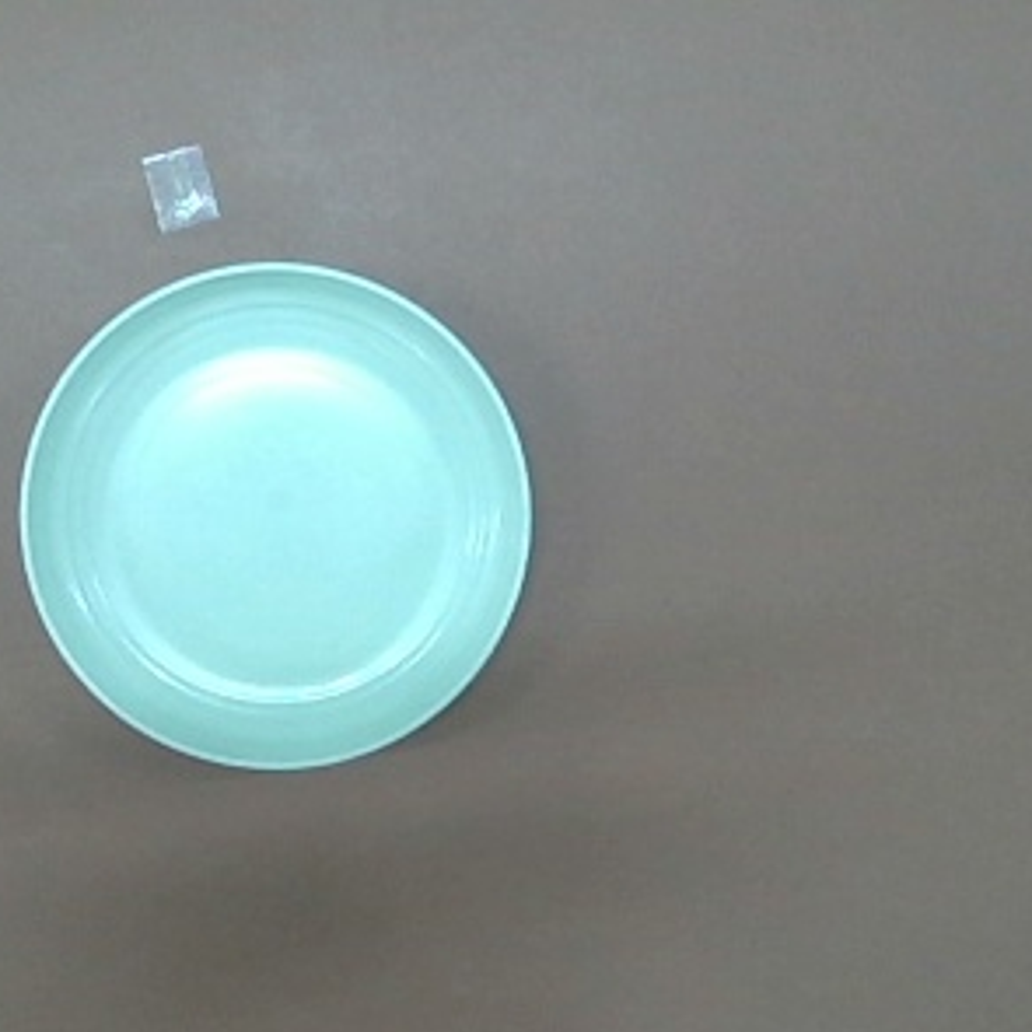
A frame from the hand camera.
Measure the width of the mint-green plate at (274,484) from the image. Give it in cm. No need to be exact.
My estimate is 20 centimeters.
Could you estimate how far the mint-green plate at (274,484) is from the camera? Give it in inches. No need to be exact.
That's 21 inches.
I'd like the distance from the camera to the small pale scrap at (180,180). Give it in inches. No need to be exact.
Its depth is about 21 inches.
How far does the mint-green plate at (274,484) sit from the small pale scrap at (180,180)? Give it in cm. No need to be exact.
Estimated: 13 centimeters.
